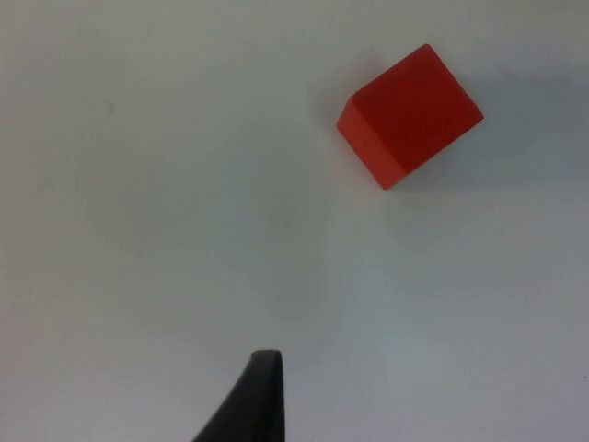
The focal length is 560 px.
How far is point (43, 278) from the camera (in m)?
0.304
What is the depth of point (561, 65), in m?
0.343
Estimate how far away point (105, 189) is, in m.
0.313
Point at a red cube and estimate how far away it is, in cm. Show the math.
Pixel: (411, 110)
Opposite edges: (356, 152), (455, 79)
Span in pixels = sqrt((455 - 356)**2 + (152 - 79)**2) = 123 px
Real span ~ 6.4 cm
Depth = focal length * real span / span in pixels = 560 * 6.4 / 123 = 29.1 cm
